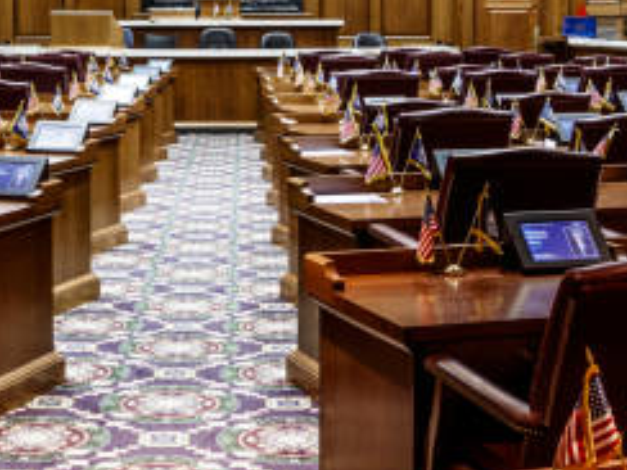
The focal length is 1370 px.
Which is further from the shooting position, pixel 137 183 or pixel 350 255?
pixel 137 183

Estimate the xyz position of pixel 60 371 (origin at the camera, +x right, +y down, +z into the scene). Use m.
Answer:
(-1.08, 0.58, 5.85)

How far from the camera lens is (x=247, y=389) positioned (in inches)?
229

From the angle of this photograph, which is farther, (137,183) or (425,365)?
(137,183)

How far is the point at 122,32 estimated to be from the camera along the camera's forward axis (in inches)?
763

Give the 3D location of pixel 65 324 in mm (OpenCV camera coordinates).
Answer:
(-1259, 456, 6940)

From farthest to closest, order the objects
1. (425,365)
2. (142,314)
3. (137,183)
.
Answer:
(137,183) > (142,314) > (425,365)

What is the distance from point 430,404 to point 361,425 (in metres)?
0.44

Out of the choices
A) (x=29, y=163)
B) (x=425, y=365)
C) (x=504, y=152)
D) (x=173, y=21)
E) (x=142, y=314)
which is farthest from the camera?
(x=173, y=21)

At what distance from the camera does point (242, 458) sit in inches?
194

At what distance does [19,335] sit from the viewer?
18.3 feet

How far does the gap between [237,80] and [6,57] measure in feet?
10.8

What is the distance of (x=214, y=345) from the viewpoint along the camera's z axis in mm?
6555

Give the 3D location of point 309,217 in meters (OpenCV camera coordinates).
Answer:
(-0.02, -0.07, 5.24)

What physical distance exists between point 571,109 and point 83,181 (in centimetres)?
284

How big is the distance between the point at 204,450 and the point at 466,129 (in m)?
1.69

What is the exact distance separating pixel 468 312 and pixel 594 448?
114cm

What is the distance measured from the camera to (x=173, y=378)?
235 inches

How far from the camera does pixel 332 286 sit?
3731 mm

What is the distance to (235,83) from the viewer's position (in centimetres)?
1727

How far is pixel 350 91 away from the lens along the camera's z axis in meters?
8.33

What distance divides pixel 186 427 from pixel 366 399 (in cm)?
163

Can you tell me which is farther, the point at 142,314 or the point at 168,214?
the point at 168,214
